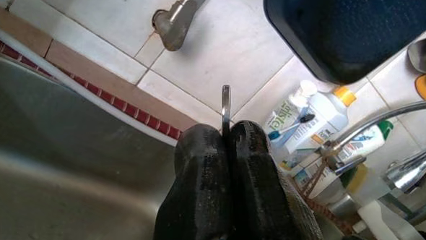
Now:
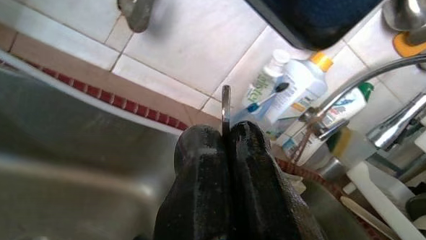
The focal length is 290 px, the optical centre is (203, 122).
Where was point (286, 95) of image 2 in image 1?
[307, 126]
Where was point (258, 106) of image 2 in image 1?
[279, 134]
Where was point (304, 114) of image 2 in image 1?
[321, 146]
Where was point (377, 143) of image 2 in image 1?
[397, 184]
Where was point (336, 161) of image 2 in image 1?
[348, 197]
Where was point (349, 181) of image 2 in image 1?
[360, 219]
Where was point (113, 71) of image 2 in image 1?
[139, 86]
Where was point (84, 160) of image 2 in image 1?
[100, 171]
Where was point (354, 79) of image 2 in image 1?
[374, 116]
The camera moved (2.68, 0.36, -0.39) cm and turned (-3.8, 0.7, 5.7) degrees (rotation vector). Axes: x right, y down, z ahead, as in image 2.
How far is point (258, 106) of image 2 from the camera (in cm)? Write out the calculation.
Same point in image 1: (279, 134)
Lens distortion: small
With the camera's turn undone = (279, 134) rotated by (3.8, -0.7, -5.7) degrees = (275, 107)
Disparity in x = 275 - 258 = 17 px
Pixels from centre = 275 - 203 = 72 px
Depth = (focal length * move right - pixels from centre * move ahead) / disparity = (290 * 2.68 - 72 * (-0.39)) / 17 = (777.2 - (-28.08)) / 17 = 805.28 / 17 = 47.4 cm
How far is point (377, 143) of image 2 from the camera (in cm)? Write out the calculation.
Same point in image 1: (397, 184)
Lens distortion: small
With the camera's turn undone = (397, 184) rotated by (3.8, -0.7, -5.7) degrees = (394, 145)
Disparity in x = 394 - 377 = 17 px
Pixels from centre = 394 - 203 = 191 px
Depth = (focal length * move right - pixels from centre * move ahead) / disparity = (290 * 2.68 - 191 * (-0.39)) / 17 = (777.2 - (-74.49)) / 17 = 851.69 / 17 = 50.1 cm
